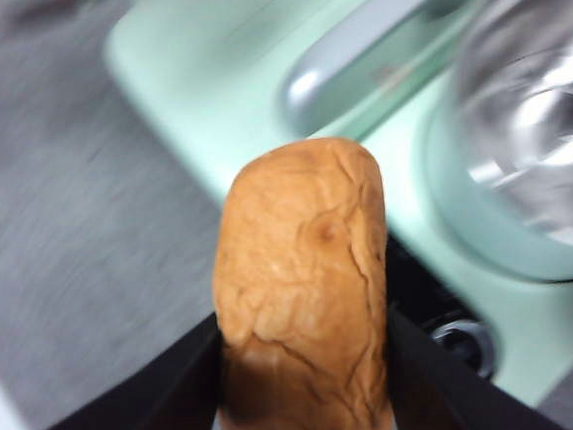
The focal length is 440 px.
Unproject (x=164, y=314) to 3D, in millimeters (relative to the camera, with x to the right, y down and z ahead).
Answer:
(-90, 73, 333)

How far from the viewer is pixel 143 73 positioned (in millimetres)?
286

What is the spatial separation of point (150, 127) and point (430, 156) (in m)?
0.239

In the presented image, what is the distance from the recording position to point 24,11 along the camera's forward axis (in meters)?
0.427

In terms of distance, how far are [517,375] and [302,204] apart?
0.677ft

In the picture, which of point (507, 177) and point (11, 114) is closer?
point (507, 177)

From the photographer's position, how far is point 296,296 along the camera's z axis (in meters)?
0.101

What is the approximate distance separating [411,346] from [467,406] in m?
0.023

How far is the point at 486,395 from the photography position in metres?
0.076

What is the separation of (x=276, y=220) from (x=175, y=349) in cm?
3.7

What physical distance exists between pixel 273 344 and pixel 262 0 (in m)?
0.252

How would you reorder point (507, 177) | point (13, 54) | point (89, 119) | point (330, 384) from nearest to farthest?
point (330, 384) → point (507, 177) → point (89, 119) → point (13, 54)

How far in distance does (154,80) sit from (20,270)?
192 mm

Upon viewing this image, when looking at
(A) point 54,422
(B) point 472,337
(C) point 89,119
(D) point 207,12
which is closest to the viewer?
(B) point 472,337

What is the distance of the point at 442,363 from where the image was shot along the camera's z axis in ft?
0.288

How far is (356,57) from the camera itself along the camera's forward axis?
0.763 feet

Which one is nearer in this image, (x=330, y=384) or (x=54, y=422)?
(x=330, y=384)

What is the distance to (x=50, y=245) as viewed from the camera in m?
0.358

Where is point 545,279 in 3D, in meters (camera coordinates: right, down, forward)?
(0.149, 0.037, 0.253)

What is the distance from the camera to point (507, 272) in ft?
0.844

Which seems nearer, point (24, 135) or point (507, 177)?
point (507, 177)

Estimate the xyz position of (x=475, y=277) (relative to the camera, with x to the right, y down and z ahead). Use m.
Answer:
(0.113, 0.037, 0.262)

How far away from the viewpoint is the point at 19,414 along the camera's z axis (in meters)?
0.324
